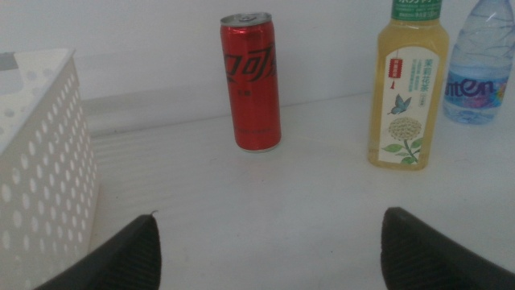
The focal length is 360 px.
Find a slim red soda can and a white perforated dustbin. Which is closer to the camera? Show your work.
Slim red soda can: pixel (251, 80), depth ≈ 37.1 cm
White perforated dustbin: pixel (36, 162), depth ≈ 22.3 cm
Compare the depths: 22.3 < 37.1
Closer: white perforated dustbin
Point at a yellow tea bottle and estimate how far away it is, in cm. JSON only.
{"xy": [408, 90], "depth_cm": 32.9}
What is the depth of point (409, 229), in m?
0.10
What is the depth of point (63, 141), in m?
0.28
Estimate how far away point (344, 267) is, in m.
0.27
